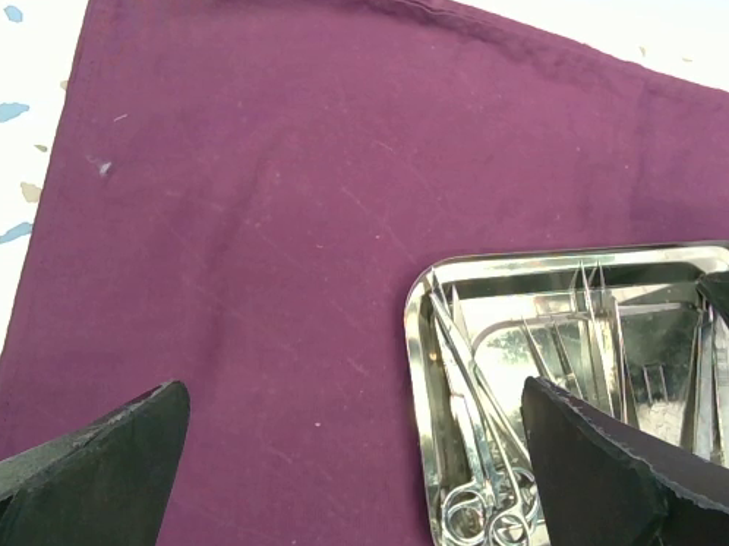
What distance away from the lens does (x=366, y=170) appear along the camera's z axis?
30.7 centimetres

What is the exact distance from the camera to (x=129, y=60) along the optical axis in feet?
0.945

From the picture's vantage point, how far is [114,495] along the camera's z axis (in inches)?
4.16

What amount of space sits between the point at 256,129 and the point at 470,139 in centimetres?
11.9

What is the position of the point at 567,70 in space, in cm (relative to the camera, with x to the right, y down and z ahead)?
(12.6, -12.5, 35.2)

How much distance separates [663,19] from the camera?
377mm

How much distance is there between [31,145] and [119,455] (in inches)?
8.48

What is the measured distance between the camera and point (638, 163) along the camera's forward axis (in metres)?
0.352

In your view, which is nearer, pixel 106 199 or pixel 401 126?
pixel 106 199

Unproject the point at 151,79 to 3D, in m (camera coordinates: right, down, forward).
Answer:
(-0.105, -0.096, 0.289)

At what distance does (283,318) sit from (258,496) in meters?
0.084

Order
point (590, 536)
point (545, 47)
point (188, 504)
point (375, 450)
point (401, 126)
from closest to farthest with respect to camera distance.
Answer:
point (590, 536)
point (188, 504)
point (375, 450)
point (401, 126)
point (545, 47)

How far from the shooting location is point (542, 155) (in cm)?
33.5

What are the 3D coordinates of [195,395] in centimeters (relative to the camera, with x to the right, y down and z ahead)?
(-7.8, 5.7, 26.4)

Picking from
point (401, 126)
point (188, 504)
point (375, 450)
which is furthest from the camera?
point (401, 126)

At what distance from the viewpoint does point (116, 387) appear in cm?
25.7

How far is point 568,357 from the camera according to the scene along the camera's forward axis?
1.026 ft

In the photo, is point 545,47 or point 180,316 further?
point 545,47

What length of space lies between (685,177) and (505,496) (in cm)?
23.3

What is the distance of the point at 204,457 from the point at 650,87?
0.347 metres

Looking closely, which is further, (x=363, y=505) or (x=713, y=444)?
(x=713, y=444)

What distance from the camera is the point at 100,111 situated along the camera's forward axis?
28.0 centimetres

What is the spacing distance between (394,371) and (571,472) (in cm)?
18.2
